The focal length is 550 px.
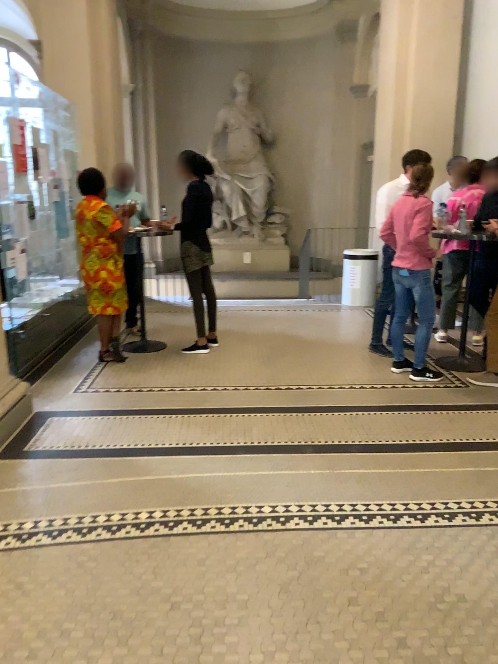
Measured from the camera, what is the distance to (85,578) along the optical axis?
2105mm

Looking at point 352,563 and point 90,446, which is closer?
point 352,563

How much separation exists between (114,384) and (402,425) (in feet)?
7.11

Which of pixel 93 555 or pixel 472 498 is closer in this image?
pixel 93 555

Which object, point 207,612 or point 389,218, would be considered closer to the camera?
point 207,612

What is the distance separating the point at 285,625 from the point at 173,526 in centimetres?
73

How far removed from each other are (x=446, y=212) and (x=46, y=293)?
3367 mm

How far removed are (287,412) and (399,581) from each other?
5.56 feet

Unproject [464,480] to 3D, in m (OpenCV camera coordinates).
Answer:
(1.07, 0.75, 2.77)

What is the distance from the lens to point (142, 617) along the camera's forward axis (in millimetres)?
1908

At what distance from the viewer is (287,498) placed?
2.62 meters

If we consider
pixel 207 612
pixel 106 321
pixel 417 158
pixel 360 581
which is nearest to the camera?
pixel 207 612

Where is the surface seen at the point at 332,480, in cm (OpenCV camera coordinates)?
(41, 76, 279)

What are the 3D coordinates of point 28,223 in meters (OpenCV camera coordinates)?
(-1.81, -0.87, 4.51)

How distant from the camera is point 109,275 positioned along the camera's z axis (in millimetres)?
4523

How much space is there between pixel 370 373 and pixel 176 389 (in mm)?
1569

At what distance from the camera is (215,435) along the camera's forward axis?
11.0ft

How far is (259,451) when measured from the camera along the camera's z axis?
10.2 ft

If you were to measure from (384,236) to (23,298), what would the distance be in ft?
9.55

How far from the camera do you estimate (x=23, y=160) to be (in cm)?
441

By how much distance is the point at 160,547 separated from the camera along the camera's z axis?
2.29 m

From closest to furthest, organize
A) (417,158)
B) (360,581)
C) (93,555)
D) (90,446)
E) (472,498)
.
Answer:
(360,581) < (93,555) < (472,498) < (90,446) < (417,158)

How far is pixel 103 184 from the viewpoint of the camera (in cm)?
451
